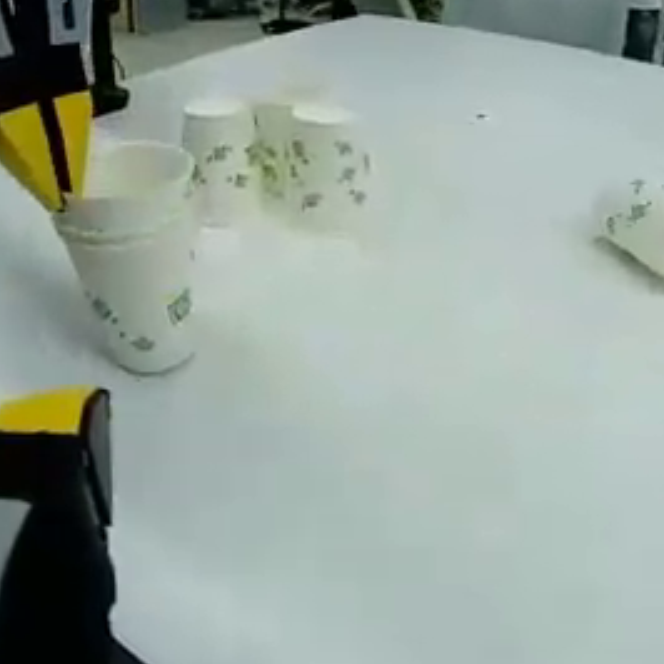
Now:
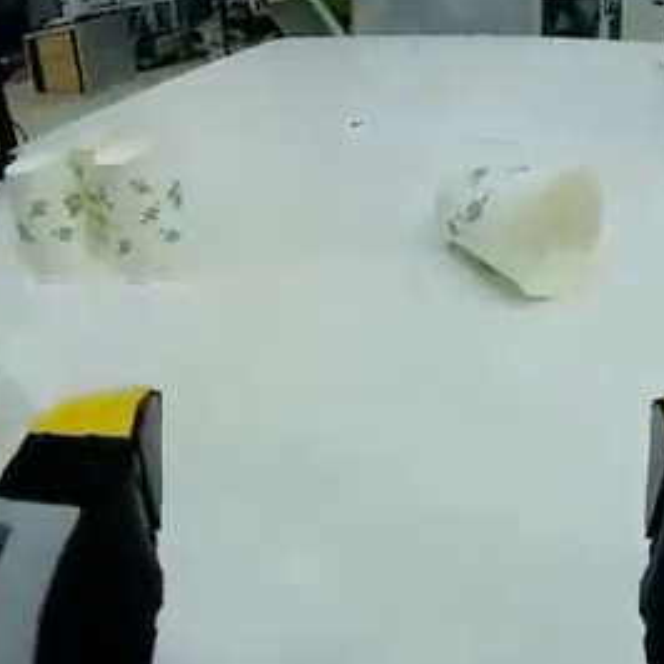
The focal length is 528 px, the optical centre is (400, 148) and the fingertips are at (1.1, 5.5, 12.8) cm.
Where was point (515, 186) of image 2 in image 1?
out of view
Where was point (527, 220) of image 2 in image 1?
out of view
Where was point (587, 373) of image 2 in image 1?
out of view
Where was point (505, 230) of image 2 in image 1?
[660, 233]
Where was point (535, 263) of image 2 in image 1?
out of view
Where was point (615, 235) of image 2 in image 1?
out of view
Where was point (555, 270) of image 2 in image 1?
out of view
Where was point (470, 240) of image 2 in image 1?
[623, 238]
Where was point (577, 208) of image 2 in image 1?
out of view
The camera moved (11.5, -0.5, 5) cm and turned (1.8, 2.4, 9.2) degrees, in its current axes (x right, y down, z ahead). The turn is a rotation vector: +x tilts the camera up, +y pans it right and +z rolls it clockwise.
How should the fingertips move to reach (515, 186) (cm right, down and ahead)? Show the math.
Same point in image 1: out of view, so can't triangulate
Depth ≈ 28.7 cm
Right of the camera ≈ 6.4 cm
Down from the camera ≈ 2.1 cm
Offset = (right, down, depth) - fingertips = (6.4, 2.1, 28.7) - (1.1, 5.5, 12.8) = (5.3, -3.4, 15.9) cm
Between the fingers? no
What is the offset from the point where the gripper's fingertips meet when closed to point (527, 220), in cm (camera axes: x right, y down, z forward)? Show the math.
Same point in image 1: out of view, so can't triangulate
Depth ≈ 27.6 cm
Right of the camera ≈ 6.8 cm
Down from the camera ≈ 3.9 cm
Offset = (right, down, depth) - fingertips = (6.8, 3.9, 27.6) - (1.1, 5.5, 12.8) = (5.7, -1.6, 14.8) cm
Between the fingers? no
